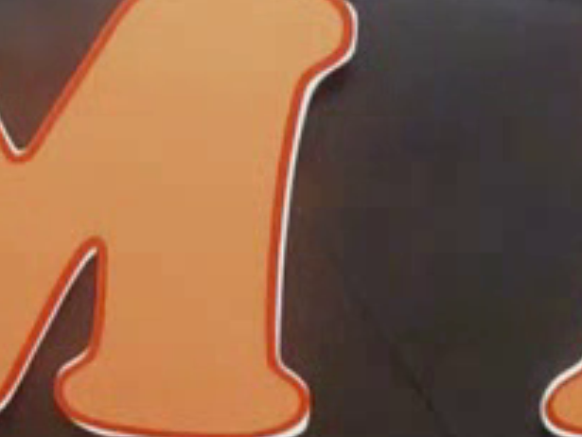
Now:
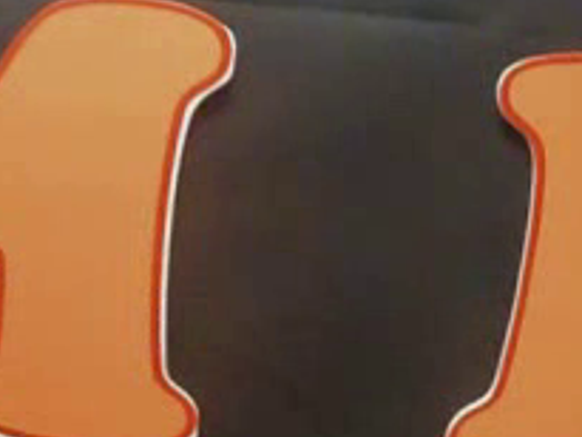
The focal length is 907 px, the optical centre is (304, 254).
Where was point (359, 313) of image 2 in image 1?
[468, 290]
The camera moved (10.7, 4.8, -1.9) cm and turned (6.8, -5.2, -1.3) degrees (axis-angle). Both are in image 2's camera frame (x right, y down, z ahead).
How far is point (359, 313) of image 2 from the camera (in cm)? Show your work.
Match in image 1: (468, 290)
Lens distortion: too large to triangulate
Depth ~ 51.7 cm
